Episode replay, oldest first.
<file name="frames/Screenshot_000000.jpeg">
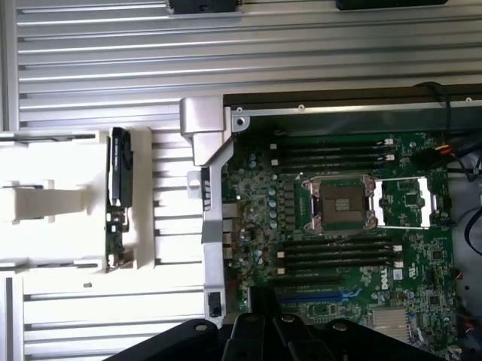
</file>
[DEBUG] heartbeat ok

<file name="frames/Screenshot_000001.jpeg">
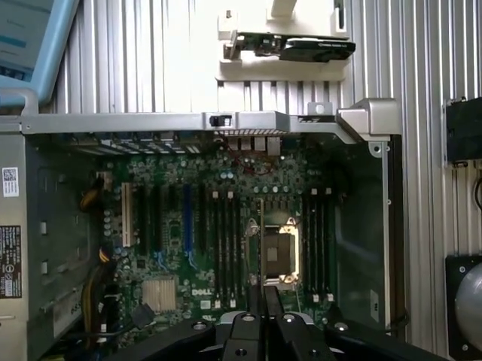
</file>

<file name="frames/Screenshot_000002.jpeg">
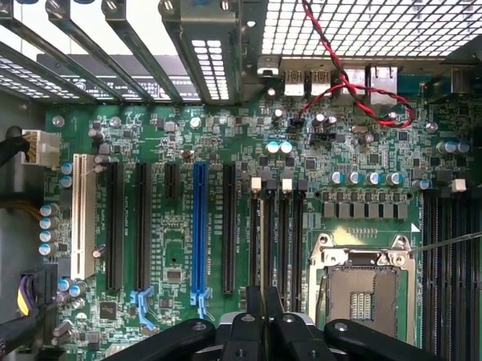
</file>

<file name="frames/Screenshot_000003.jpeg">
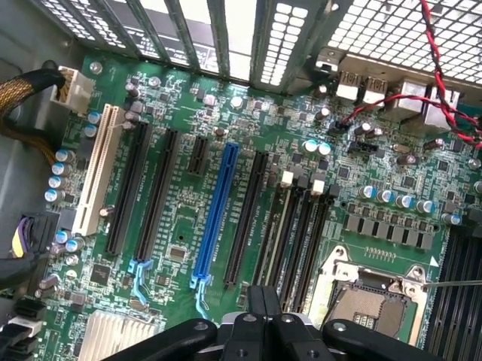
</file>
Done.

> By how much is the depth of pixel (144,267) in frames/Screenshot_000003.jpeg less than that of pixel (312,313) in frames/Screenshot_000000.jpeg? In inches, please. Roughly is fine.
8 inches
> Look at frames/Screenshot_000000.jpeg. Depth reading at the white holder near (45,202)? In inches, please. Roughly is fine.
Roughly 12 inches
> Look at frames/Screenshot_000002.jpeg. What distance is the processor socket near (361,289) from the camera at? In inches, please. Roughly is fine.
Roughly 8 inches
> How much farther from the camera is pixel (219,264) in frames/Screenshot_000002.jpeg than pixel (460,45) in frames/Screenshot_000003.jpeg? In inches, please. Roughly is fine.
3 inches
